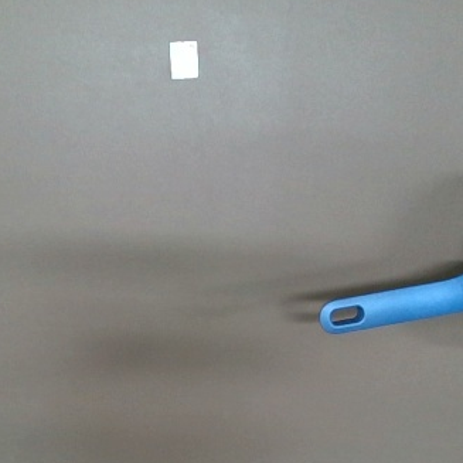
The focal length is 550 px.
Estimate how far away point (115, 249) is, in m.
0.532
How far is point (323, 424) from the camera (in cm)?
58.5
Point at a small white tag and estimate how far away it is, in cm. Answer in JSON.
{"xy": [184, 58], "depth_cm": 48.7}
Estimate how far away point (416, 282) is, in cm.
54.5
